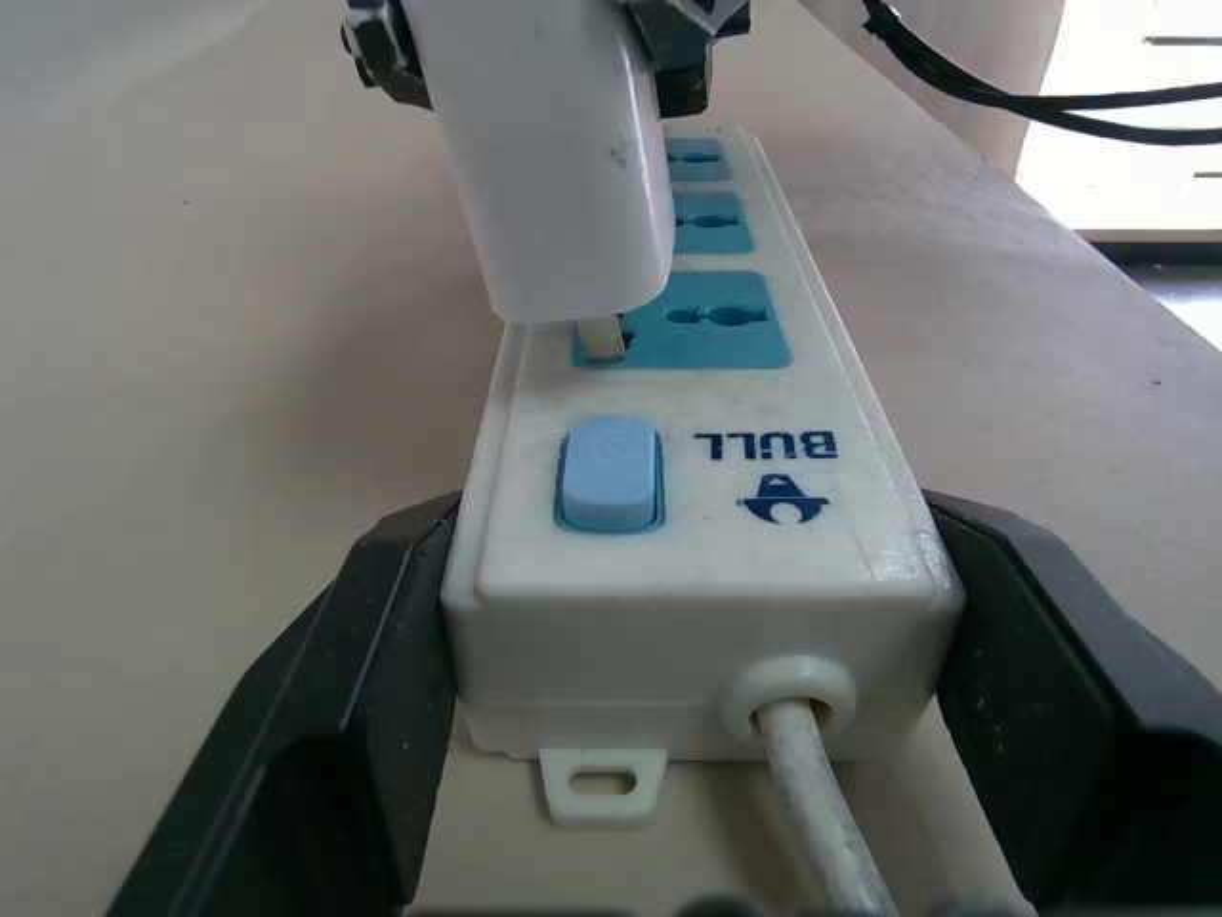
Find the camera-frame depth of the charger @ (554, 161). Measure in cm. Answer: 9 cm
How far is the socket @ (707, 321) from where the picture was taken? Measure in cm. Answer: 13 cm
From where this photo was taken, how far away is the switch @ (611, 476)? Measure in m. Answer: 0.09 m
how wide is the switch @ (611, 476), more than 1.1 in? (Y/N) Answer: N
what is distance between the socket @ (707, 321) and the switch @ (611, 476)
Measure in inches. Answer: 2 in
